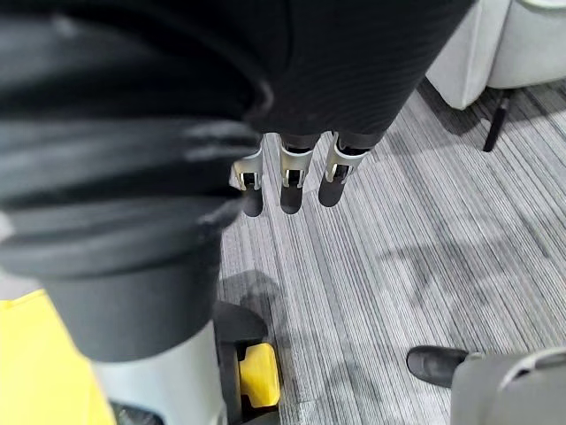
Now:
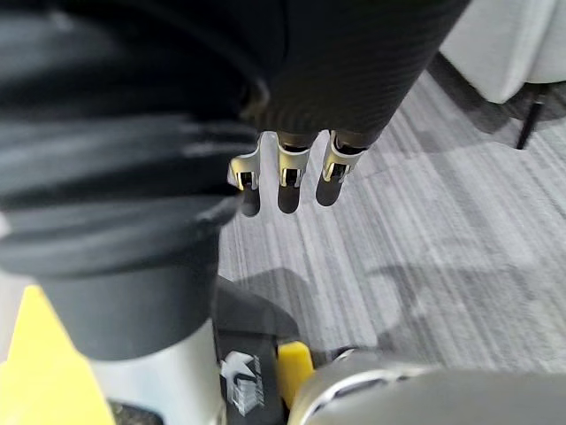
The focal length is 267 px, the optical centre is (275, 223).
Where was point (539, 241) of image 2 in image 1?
[497, 247]
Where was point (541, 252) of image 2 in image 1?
[499, 259]
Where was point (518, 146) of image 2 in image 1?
[485, 148]
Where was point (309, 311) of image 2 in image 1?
[277, 312]
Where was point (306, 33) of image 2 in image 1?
on the gripper
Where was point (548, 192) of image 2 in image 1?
[511, 197]
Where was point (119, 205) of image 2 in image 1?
on the gripper
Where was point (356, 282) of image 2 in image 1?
[322, 284]
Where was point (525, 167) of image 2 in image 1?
[491, 171]
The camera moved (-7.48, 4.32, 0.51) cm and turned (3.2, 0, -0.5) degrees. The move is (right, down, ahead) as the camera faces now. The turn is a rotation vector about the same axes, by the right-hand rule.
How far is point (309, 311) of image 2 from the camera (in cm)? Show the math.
In image 1: (277, 312)
Lens distortion: small
Corrected for the turn = (277, 312) rotated by (-3.2, 0, 0.5) degrees = (276, 329)
Disparity in x = 276 - 309 = -33 px
Pixels from centre = 276 - 275 = 1 px
Depth = (focal length * move right - pixels from centre * move ahead) / disparity = (267 * (-7.48) - 1 * 0.51) / (-33) = (-1997.16 - 0.51) / (-33) = -1997.67 / (-33) = 60.5 cm
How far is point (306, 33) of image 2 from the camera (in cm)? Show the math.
In image 1: it moves with the camera, so can't triangulate
Estimated depth ~ 4.7 cm
